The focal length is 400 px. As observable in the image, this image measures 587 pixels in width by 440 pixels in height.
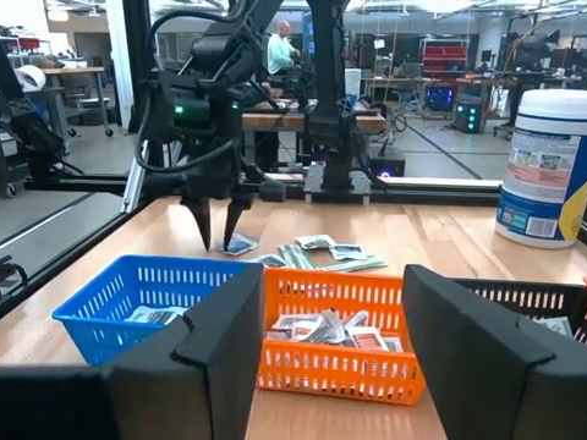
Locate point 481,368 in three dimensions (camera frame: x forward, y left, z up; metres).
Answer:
(0.069, -0.033, -0.026)

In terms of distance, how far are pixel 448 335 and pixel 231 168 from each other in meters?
0.416

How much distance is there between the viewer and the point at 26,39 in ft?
12.600

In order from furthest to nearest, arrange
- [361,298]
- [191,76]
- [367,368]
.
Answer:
[191,76], [361,298], [367,368]

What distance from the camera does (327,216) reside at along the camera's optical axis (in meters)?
0.672

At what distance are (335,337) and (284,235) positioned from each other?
0.905 feet

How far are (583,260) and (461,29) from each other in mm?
4368

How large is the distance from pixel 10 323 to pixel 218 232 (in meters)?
0.286

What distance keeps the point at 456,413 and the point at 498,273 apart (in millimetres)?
474

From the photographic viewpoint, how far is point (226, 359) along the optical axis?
70mm

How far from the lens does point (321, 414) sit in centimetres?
29.2

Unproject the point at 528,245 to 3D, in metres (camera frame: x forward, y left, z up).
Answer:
(0.568, -0.334, -0.036)

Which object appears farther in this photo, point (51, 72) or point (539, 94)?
point (51, 72)

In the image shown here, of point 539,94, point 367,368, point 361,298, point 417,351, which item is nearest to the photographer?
point 417,351

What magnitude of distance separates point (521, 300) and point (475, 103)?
13.379 feet

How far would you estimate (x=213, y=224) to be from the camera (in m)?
0.638

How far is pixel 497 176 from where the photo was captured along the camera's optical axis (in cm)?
274.9

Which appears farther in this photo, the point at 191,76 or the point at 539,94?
the point at 539,94

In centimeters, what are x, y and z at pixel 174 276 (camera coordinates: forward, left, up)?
(39.9, 12.0, -5.7)

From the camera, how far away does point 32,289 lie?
1.473 ft

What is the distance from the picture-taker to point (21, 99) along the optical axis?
0.727 meters

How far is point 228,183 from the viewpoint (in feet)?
1.522
